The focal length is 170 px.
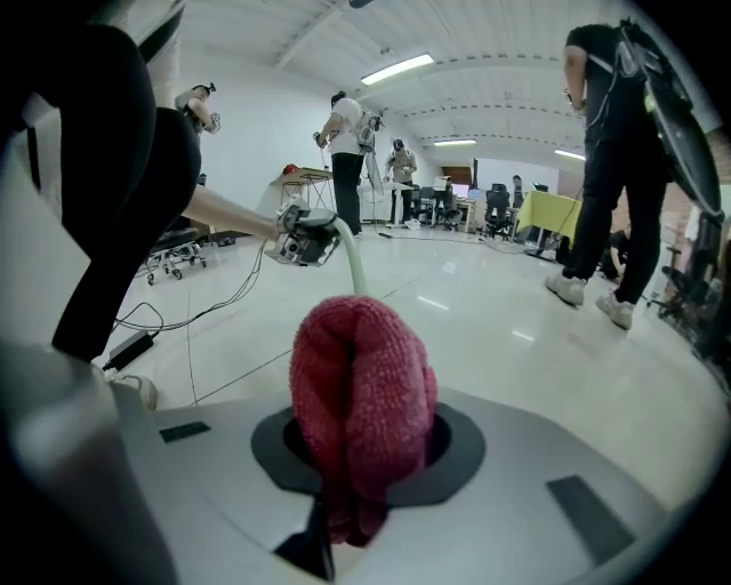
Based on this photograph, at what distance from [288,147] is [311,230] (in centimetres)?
286.0

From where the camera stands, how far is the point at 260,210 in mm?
2064

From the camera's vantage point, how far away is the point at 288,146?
6.498ft

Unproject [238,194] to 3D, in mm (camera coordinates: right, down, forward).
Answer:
(-1747, -1283, 1755)

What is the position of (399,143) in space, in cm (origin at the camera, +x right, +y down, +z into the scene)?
(48.7, -253.4, 237.0)

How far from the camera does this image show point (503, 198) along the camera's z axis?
264.1 cm

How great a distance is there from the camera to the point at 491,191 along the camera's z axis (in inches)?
108.20

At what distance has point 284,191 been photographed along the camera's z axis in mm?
2203

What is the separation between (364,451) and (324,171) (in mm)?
2232

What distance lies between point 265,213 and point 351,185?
4.858 feet

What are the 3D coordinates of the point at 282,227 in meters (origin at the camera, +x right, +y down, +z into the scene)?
(-0.176, -0.128, 0.310)

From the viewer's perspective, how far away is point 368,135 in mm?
1222

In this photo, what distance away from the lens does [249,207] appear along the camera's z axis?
1929mm

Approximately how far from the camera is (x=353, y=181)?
1466 mm

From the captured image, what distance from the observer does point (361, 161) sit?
1.398 meters
